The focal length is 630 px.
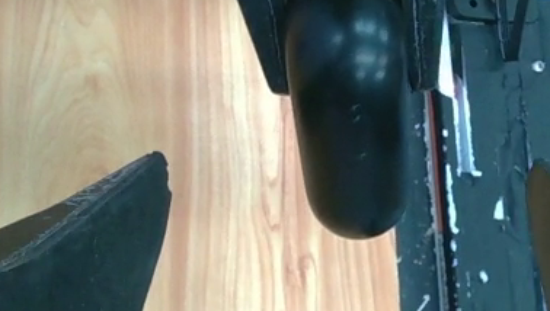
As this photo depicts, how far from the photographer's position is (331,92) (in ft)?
0.389

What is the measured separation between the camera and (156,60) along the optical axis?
352 millimetres

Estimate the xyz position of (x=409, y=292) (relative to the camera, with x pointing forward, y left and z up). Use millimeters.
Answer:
(381, -82, -82)

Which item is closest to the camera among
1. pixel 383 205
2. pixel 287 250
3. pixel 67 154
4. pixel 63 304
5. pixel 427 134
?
pixel 63 304

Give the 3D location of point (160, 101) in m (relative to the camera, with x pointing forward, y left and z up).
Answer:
(0.350, 0.061, 0.030)

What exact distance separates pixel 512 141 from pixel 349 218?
0.996 feet

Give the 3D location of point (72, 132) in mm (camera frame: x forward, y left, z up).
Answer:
(336, 102, 12)

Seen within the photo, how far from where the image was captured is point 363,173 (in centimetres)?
13.0

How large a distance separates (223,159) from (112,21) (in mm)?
96

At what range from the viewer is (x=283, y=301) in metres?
0.354

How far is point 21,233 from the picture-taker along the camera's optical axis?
0.102 metres

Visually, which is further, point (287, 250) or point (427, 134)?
point (427, 134)

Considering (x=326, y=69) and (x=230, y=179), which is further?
(x=230, y=179)

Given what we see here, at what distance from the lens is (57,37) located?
34.0 centimetres

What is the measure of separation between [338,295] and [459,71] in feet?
0.538

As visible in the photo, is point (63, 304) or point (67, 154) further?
point (67, 154)

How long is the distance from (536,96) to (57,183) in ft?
0.992

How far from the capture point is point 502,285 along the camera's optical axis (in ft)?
1.281

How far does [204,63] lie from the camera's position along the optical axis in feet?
1.177

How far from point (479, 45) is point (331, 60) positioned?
0.323m

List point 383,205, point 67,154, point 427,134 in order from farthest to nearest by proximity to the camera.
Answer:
point 427,134
point 67,154
point 383,205

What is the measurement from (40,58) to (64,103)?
27mm

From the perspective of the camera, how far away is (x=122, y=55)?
0.347m
